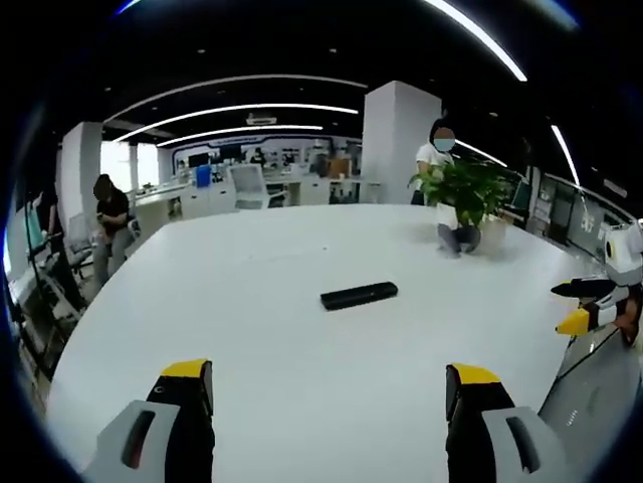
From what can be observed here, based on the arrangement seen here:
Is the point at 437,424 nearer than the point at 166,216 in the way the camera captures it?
Yes

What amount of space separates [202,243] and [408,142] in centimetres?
282.7

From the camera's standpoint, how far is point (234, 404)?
18.5 centimetres

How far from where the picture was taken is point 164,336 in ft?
0.827

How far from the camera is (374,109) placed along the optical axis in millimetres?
2637

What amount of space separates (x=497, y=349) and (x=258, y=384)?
36.7 cm

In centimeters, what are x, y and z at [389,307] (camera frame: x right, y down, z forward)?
(10.2, 9.0, 36.7)

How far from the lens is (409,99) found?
218.6 cm

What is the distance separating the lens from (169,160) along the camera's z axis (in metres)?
3.956

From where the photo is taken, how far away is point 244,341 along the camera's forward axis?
27.8cm

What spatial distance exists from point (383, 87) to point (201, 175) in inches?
112.61

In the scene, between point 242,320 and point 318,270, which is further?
point 318,270

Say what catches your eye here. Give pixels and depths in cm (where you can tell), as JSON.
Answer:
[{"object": "potted green plant", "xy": [468, 189], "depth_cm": 58.0}, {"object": "large white table", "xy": [241, 322], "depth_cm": 31.3}, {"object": "person", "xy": [111, 216]}, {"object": "slim black remote control", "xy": [359, 295], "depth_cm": 38.1}]

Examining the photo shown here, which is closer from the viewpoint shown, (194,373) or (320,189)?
(194,373)

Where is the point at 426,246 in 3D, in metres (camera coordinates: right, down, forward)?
(0.305, -0.037, 0.642)

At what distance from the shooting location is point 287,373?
0.237 m

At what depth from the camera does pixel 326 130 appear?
4.895 meters

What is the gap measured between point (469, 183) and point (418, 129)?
2.520m
